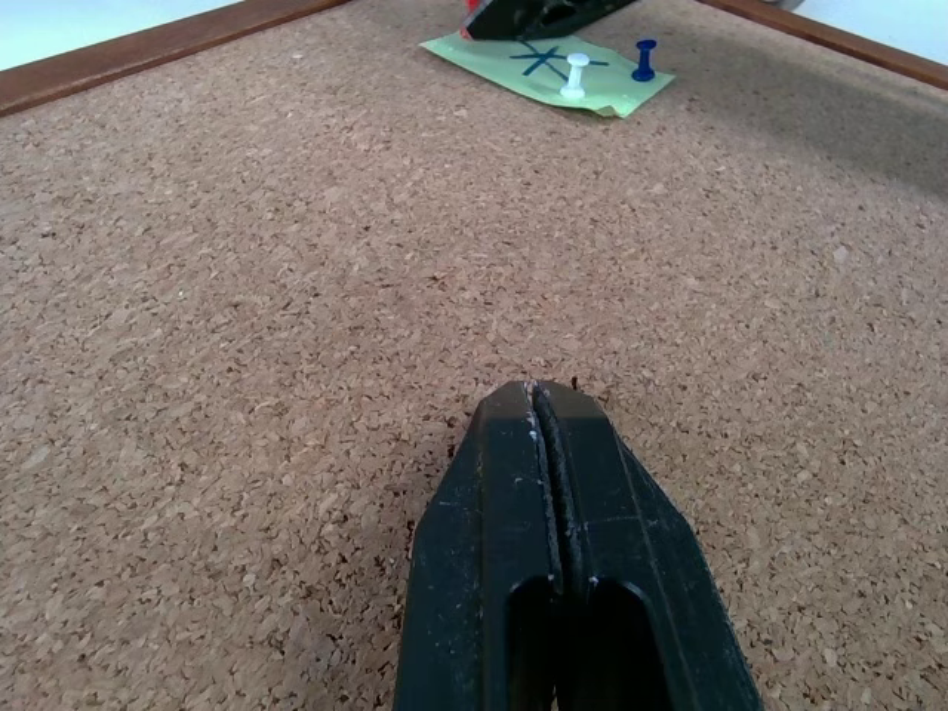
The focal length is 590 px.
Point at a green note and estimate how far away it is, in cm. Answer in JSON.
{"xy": [531, 70], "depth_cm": 18.7}
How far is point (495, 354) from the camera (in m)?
0.115
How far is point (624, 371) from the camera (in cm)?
11.6
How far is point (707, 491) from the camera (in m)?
0.102
